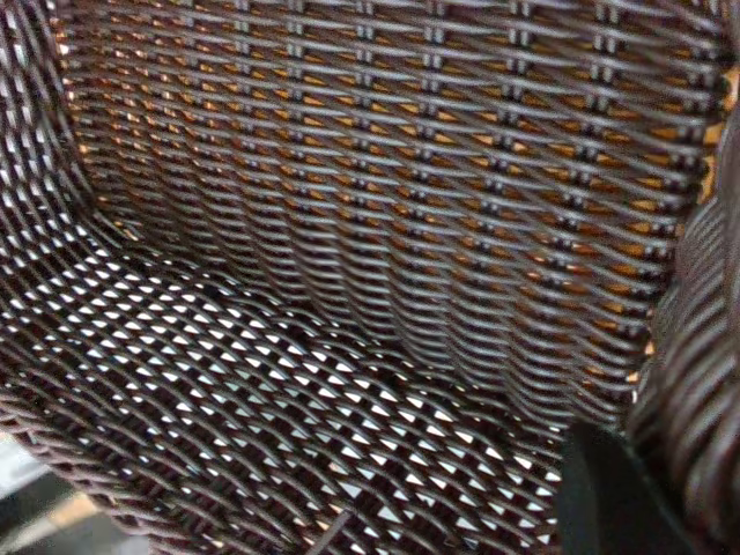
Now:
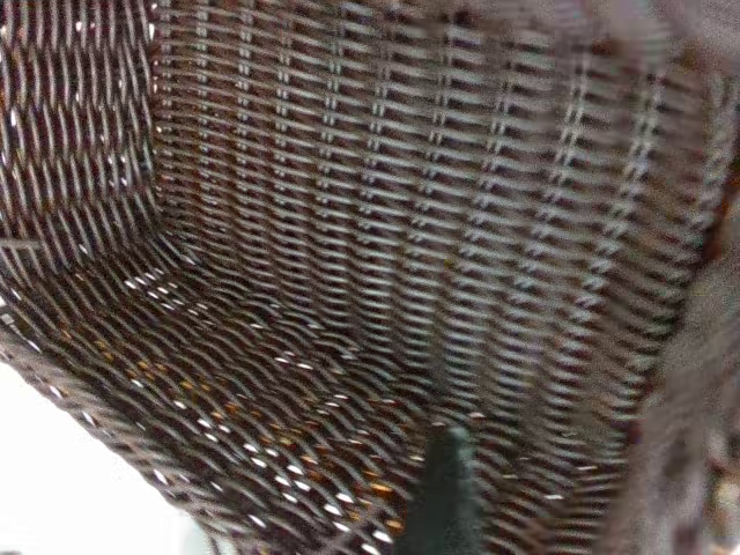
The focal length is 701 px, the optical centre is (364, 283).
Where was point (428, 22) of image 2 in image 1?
out of view
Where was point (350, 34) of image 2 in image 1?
out of view
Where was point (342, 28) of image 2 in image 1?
out of view
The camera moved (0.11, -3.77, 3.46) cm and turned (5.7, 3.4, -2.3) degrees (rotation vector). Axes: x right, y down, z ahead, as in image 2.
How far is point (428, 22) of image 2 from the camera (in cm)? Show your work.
Match in image 1: out of view, so can't triangulate
Depth by eye ≈ 28.8 cm
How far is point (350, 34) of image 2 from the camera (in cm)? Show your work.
Match in image 1: out of view, so can't triangulate
Depth by eye ≈ 31.0 cm
